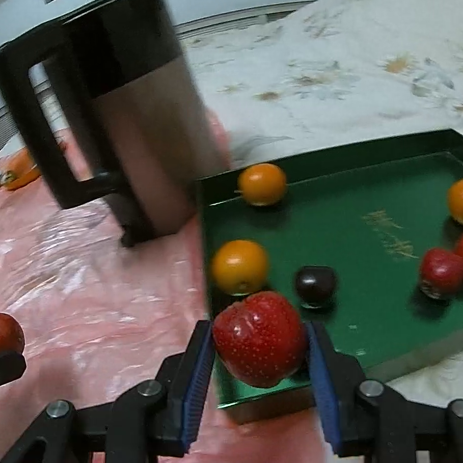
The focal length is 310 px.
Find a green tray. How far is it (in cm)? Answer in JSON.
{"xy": [363, 210], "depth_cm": 26.4}
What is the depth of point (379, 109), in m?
0.396
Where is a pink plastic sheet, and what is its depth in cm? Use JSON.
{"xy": [103, 310], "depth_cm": 22.3}
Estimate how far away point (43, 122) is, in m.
0.166
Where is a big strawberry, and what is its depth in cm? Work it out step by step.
Location: (261, 343)
Edge pixels: (223, 363), (299, 316)
Apparent span = √((299 - 223)² + (363 - 316)²) = 89 px
Actual span ≈ 3.1 cm
Depth = focal length · actual span / apparent span = 310 · 3.1 / 89 = 10.8 cm
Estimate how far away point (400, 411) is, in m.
0.062
